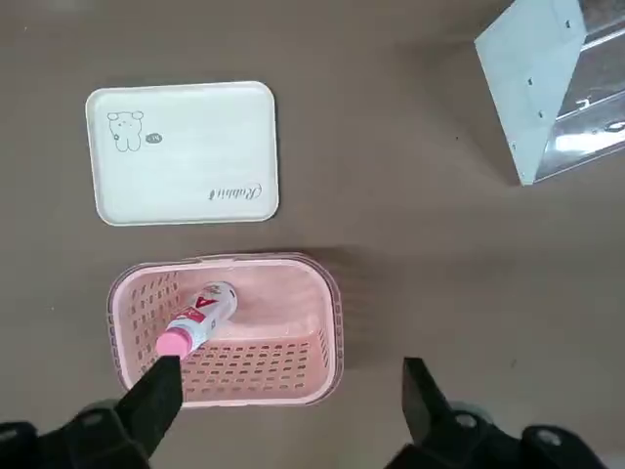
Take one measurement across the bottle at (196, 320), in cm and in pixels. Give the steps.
Actual span: about 5.3 cm
Edge pixels: (183, 308), (211, 335)
Apparent span = sqrt((211 - 183)^2 + (335 - 308)^2) = 39 px
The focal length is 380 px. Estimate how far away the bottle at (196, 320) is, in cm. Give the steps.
Distance from the camera = focal length * actual span / apparent span = 380 * 5.3 / 39 = 51.6 cm
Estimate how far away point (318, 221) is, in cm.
62.7
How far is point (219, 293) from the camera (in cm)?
59.3
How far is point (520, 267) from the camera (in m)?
0.624
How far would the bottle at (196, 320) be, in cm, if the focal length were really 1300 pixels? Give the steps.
Distance from the camera = focal length * actual span / apparent span = 1300 * 5.3 / 39 = 176.7 cm
